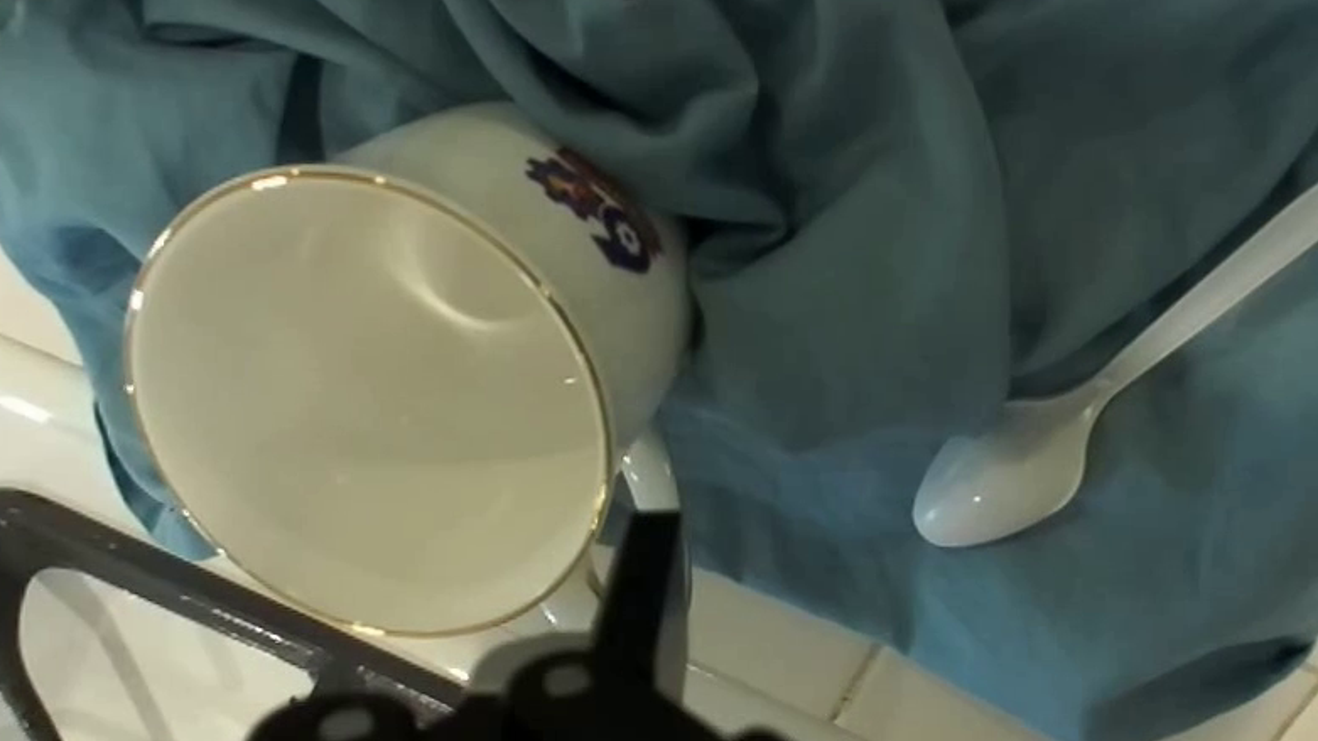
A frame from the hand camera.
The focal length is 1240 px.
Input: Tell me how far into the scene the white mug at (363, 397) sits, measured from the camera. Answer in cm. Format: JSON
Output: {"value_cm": 22.3}
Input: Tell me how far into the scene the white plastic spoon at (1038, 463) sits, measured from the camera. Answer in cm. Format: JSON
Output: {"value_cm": 29.4}
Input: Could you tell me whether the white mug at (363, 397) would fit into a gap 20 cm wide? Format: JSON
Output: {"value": true}
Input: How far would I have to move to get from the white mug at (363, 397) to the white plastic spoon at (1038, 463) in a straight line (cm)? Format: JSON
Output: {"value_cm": 15.4}
